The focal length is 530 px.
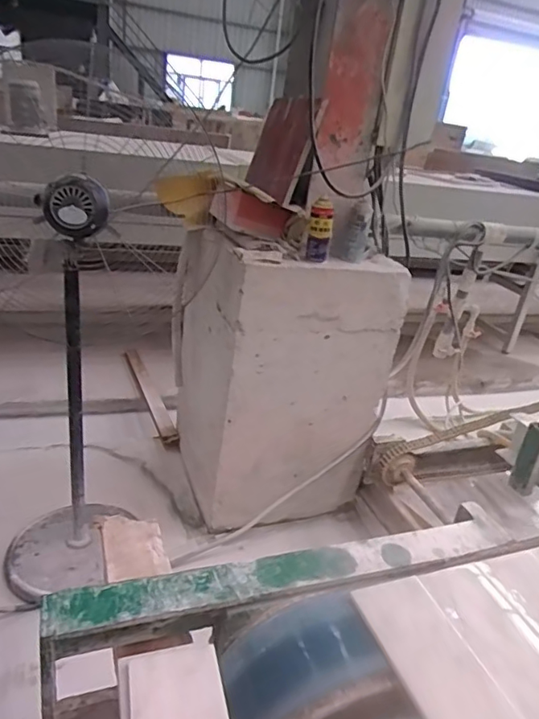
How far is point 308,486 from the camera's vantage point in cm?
176.4

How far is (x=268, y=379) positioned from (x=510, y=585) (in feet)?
3.00

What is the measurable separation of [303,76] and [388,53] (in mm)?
237

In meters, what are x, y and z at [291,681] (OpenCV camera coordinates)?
(0.025, 0.364, 0.595)

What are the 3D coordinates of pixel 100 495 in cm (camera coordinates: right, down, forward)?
(-59.9, 48.2, 186.3)

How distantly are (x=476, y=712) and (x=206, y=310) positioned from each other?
124.1cm

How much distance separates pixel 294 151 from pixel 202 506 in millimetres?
1228

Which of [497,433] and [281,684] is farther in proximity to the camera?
[497,433]

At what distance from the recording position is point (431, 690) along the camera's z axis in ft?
1.88

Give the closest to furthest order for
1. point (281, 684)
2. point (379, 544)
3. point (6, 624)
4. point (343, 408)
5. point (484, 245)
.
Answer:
point (281, 684)
point (379, 544)
point (6, 624)
point (343, 408)
point (484, 245)

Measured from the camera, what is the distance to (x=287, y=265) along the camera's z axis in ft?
4.70

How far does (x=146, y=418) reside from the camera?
2315mm

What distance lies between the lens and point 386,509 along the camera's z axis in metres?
1.83

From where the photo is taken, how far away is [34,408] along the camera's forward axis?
2241 millimetres

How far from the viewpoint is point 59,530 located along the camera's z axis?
5.268ft

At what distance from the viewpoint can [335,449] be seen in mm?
1734

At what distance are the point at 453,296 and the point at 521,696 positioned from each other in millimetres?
1961

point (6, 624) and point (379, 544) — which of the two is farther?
point (6, 624)

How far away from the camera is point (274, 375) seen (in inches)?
60.42

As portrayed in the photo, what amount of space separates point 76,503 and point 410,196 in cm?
214.1

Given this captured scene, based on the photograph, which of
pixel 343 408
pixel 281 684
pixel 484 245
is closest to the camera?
pixel 281 684

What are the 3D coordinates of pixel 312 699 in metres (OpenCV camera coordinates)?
(0.047, 0.372, 0.577)

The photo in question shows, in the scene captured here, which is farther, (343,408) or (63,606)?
(343,408)
